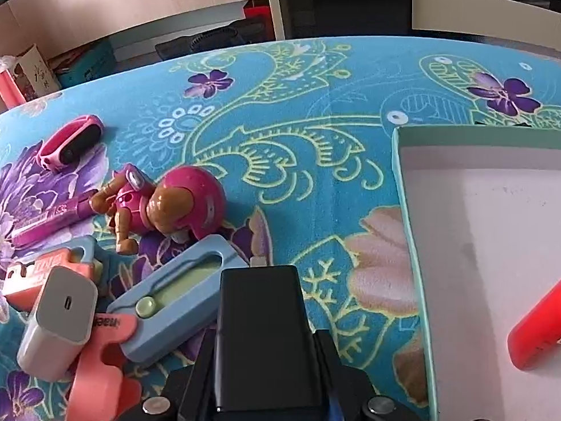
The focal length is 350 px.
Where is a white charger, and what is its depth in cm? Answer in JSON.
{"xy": [58, 323], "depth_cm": 13.2}
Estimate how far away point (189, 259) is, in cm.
16.6
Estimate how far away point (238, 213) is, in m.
0.20
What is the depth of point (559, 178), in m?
0.16
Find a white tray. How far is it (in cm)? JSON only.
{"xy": [483, 212], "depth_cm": 16.2}
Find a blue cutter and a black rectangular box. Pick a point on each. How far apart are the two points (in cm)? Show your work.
Blue cutter: pixel (173, 306), depth: about 15.3 cm
Black rectangular box: pixel (261, 351), depth: about 9.5 cm
Offset in the image plane: about 4.0 cm
Depth offset = 15.3 - 9.5 = 5.8 cm
Straight-line distance = sqrt(offset in the image plane^2 + depth offset^2) = sqrt(4.0^2 + 5.8^2) = 7.0 cm
